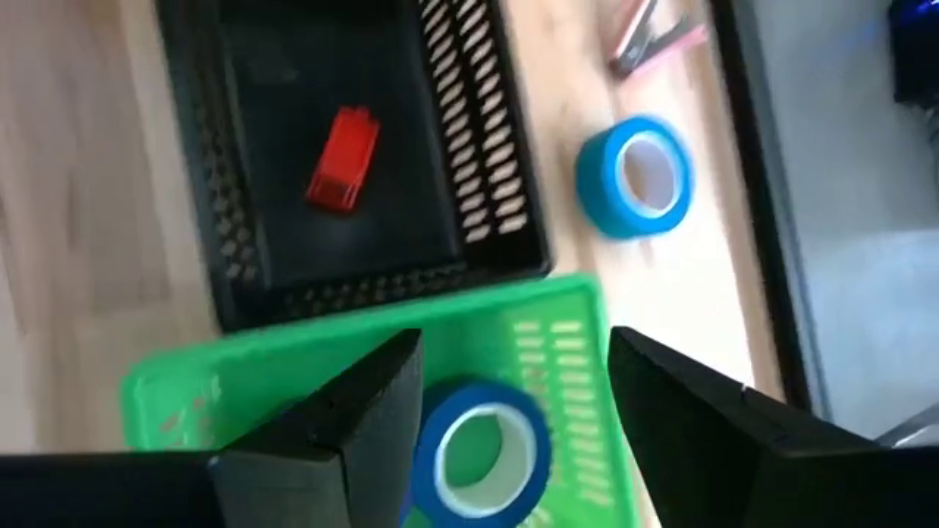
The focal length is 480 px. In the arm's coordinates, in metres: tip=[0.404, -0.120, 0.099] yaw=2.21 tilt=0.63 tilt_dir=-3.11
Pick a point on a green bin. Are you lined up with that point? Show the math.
Green bin: pixel (192, 389)
Going straight down, the gripper lands at: (407, 341)
Error right in the picture ≈ -0.077 m
Error up in the picture ≈ -0.015 m
Picture right, in the arm's axes = (cos(yaw), sin(yaw)) = (cos(2.21), sin(2.21)) = (-0.597, 0.803)
Picture up, in the arm's axes = (-sin(yaw), cos(yaw)) = (-0.803, -0.597)
Move = error right * picture right + error up * picture up = -0.077 * (-0.597, 0.803) + (-0.015) * (-0.803, -0.597) = (0.058, -0.053) m
Target = tip + move = (0.404, -0.120) + (0.058, -0.053) = (0.462, -0.173) m
Distance to move = sqrt(0.058^2 + (-0.053)^2) = 0.079 m
Lined up (within 0.02 m)? 0.079 >= 0.02, so no
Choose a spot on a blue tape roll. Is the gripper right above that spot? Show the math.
Blue tape roll: pixel (477, 449)
Going straight down, the gripper lands at: (407, 341)
Error right in the picture ≈ 0.033 m
Error up in the picture ≈ -0.048 m
Picture right, in the arm's axes = (cos(yaw), sin(yaw)) = (cos(2.21), sin(2.21)) = (-0.597, 0.803)
Picture up, in the arm's axes = (-sin(yaw), cos(yaw)) = (-0.803, -0.597)
Move = error right * picture right + error up * picture up = 0.033 * (-0.597, 0.803) + (-0.048) * (-0.803, -0.597) = (0.019, 0.055) m
Target = tip + move = (0.404, -0.120) + (0.019, 0.055) = (0.423, -0.065) m
Distance to move = sqrt(0.019^2 + 0.055^2) = 0.058 m
Lined up (within 0.02 m)? 0.058 >= 0.02, so no
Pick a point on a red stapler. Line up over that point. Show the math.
Red stapler: pixel (342, 159)
Going straight down, the gripper lands at: (407, 341)
Error right in the picture ≈ -0.034 m
Error up in the picture ≈ 0.068 m
Picture right, in the arm's axes = (cos(yaw), sin(yaw)) = (cos(2.21), sin(2.21)) = (-0.597, 0.803)
Picture up, in the arm's axes = (-sin(yaw), cos(yaw)) = (-0.803, -0.597)
Move = error right * picture right + error up * picture up = -0.034 * (-0.597, 0.803) + 0.068 * (-0.803, -0.597) = (-0.034, -0.068) m
Target = tip + move = (0.404, -0.120) + (-0.034, -0.068) = (0.370, -0.188) m
Distance to move = sqrt((-0.034)^2 + (-0.068)^2) = 0.076 m
Lined up to begin with (within 0.02 m)? 0.076 >= 0.02, so no
